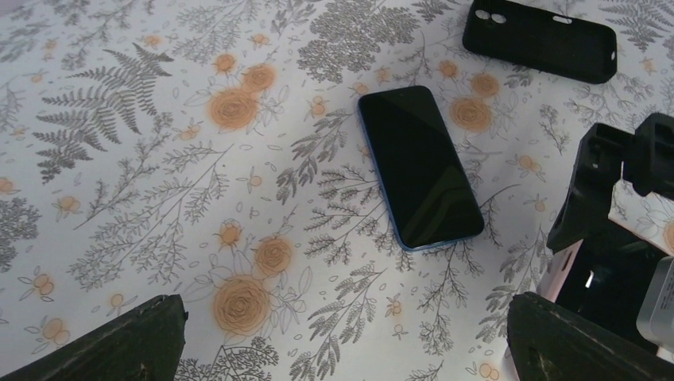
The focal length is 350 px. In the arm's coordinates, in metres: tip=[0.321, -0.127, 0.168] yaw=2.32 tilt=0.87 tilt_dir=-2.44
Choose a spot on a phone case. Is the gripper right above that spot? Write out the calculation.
Phone case: pixel (553, 43)
Where the gripper would land: (335, 334)
Offset right in the image ≈ 0.229 m
Offset up in the image ≈ 0.279 m
Image right, in the arm's axes = (cos(yaw), sin(yaw)) = (cos(2.32), sin(2.32)) = (-0.681, 0.732)
Image up, in the arm's axes = (-sin(yaw), cos(yaw)) = (-0.732, -0.681)
Move = offset right · image right + offset up · image up = 0.229 · (-0.681, 0.732) + 0.279 · (-0.732, -0.681) = (-0.360, -0.022) m
Target = tip + move = (0.321, -0.127) + (-0.360, -0.022) = (-0.039, -0.149) m
Length of the move = √((-0.360)² + (-0.022)²) = 0.361 m
Lined up (within 0.02 m)? 0.361 ≥ 0.02, so no
